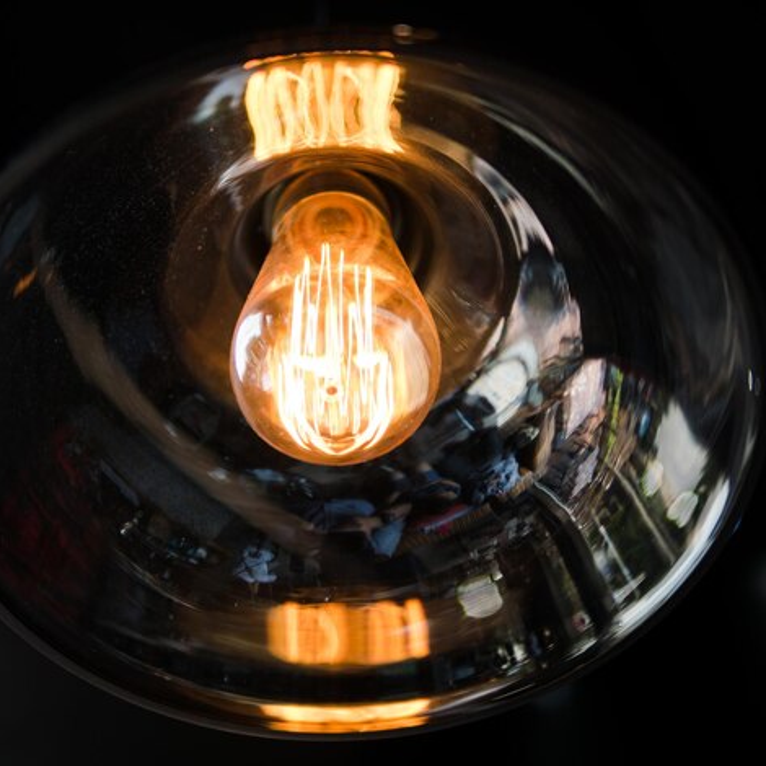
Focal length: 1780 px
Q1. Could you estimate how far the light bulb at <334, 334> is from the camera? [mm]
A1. The light bulb at <334, 334> sits about 560 mm away.

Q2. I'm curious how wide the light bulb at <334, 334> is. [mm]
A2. About 64 mm, judging by the image.

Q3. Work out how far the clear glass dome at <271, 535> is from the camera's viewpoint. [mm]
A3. 558 mm or so.

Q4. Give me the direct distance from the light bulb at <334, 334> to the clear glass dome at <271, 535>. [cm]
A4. That's roughly 6.6 cm.

